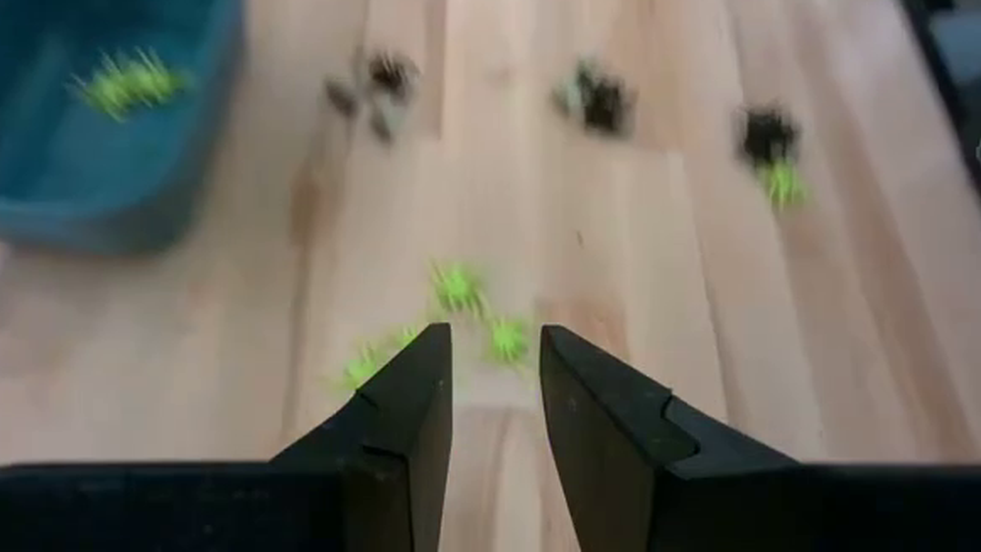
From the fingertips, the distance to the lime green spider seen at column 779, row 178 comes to 255 millimetres.
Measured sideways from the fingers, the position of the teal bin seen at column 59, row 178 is 172 millimetres left.
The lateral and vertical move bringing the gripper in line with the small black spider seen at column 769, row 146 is 166 millimetres right and 9 millimetres up.
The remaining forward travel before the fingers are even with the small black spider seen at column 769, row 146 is 207 millimetres.
